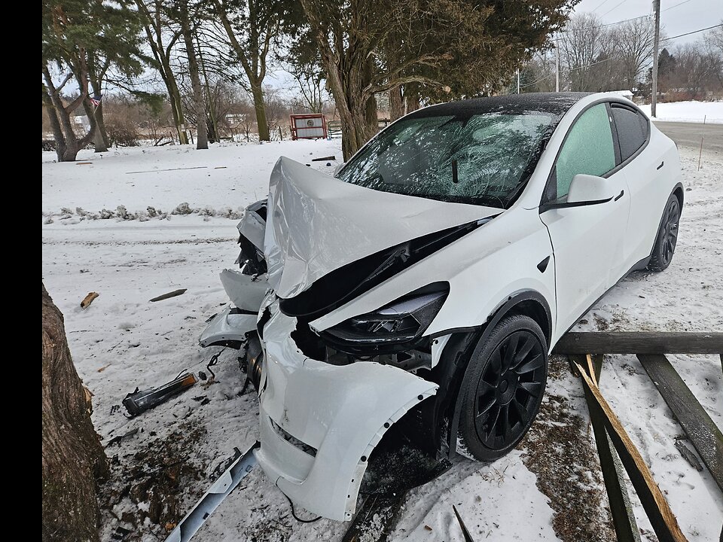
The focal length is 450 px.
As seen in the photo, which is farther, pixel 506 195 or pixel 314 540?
pixel 506 195

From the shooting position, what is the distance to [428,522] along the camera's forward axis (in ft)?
6.08

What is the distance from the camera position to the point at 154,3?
64.2ft

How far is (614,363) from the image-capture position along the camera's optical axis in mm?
2795

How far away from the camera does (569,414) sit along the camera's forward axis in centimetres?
238

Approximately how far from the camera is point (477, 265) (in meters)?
1.88

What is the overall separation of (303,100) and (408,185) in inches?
1933

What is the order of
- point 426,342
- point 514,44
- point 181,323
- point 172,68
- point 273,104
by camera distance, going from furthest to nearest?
point 273,104 → point 172,68 → point 514,44 → point 181,323 → point 426,342

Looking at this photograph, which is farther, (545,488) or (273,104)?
(273,104)

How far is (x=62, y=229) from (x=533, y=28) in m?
11.5

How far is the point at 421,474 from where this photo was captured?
1.79 meters

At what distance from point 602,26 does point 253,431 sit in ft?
128

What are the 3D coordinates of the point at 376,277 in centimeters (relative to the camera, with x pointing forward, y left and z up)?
(199, -7, -3)

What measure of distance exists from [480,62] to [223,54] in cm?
1381

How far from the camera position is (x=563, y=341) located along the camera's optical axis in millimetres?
2833

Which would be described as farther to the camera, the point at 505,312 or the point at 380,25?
the point at 380,25

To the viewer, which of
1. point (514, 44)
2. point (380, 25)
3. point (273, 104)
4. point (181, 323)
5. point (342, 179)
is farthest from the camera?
point (273, 104)

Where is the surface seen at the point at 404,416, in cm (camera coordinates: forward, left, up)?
(176, -17, -58)

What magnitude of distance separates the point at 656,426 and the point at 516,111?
6.84ft

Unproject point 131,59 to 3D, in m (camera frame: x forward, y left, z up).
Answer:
(20.99, 10.19, 9.42)

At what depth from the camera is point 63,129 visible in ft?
78.6

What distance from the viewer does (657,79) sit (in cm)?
2551

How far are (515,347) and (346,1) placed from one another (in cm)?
940
